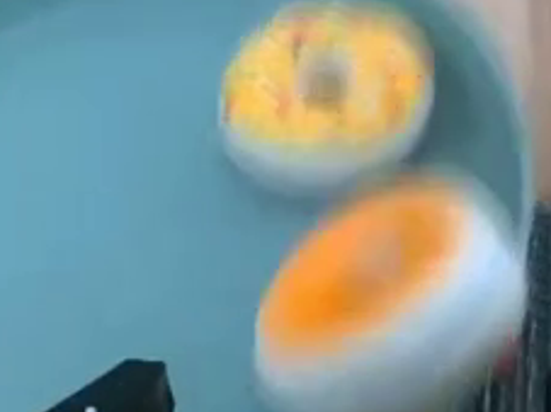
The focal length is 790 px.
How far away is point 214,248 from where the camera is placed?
17.0 centimetres

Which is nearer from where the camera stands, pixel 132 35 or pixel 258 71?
pixel 258 71

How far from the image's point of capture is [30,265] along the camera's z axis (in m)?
0.177

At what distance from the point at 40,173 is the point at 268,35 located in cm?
6.5

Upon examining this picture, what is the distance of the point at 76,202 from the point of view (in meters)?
0.187

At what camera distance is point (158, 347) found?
0.158m

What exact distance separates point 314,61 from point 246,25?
40 millimetres

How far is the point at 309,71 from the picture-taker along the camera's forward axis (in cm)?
18.0

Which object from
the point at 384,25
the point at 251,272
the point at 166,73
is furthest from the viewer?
the point at 166,73

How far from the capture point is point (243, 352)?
15.2cm

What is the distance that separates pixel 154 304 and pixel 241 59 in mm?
62

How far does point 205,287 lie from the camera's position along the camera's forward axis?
0.164m

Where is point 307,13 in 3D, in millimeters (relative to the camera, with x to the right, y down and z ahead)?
(8, -49, 202)

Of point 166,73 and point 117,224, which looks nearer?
point 117,224

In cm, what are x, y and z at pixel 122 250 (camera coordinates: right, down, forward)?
(-3.4, 1.0, 17.5)

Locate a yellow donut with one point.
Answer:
[328,93]

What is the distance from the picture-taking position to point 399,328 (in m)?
0.129

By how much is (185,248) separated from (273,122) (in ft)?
0.110

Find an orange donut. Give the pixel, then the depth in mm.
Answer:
(387, 299), 133 mm
